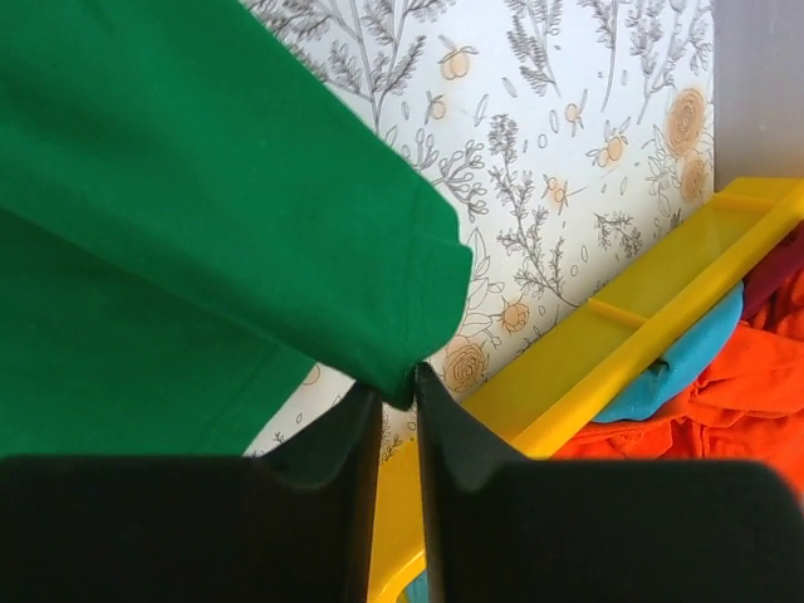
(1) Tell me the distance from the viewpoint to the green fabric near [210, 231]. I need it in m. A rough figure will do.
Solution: I'd estimate 0.15 m.
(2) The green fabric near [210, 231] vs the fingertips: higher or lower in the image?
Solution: In the image, the green fabric near [210, 231] appears higher than the fingertips.
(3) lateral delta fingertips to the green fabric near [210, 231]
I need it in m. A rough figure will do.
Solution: About 0.06 m left.
